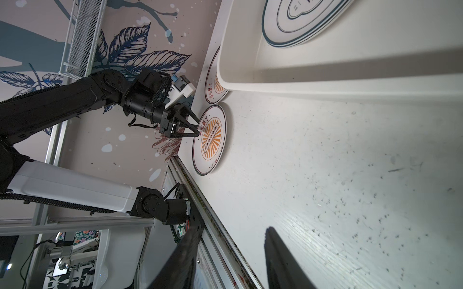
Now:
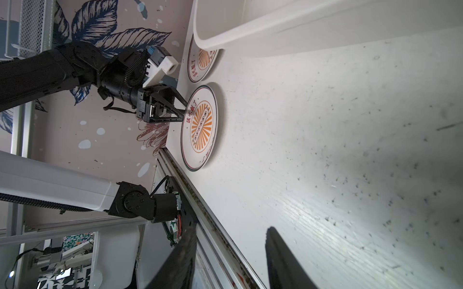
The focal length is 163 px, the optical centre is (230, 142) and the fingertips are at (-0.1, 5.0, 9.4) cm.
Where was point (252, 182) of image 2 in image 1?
[256, 196]
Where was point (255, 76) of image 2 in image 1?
[264, 108]
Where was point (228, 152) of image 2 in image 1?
[236, 167]
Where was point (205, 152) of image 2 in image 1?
[213, 160]
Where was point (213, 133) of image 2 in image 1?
[222, 144]
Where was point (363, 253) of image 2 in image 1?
[337, 258]
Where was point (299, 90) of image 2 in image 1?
[298, 126]
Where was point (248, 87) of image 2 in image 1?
[257, 115]
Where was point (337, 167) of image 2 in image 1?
[322, 191]
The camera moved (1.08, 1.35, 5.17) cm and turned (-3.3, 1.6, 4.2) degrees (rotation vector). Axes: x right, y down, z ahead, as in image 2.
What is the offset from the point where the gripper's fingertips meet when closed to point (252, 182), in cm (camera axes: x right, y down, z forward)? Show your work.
Same point in image 1: (256, 196)
Lens distortion: small
Without the rotation = (256, 196) rotated by (3.3, -1.6, -4.2) degrees = (254, 184)
Parallax in x = 254 − 252 = 2 px, too small to triangulate
Depth by eye ≈ 23.3 cm
Right of the camera ≈ 3.1 cm
Down from the camera ≈ 5.4 cm
Offset = (right, down, depth) − fingertips = (3.1, 5.4, 23.3) − (-0.1, 5.0, 9.4) = (3.2, 0.4, 13.9) cm
Would the fingertips close on that exact spot? no
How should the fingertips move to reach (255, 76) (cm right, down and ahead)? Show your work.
Same point in image 1: (264, 108)
Lens distortion: small, but non-square pixels can throw off triangulation
Depth by eye ≈ 25.0 cm
Right of the camera ≈ 3.9 cm
Down from the camera ≈ -9.5 cm
Offset = (right, down, depth) − fingertips = (3.9, -9.5, 25.0) − (-0.1, 5.0, 9.4) = (4.0, -14.5, 15.6) cm
Would the fingertips close on that exact spot? no
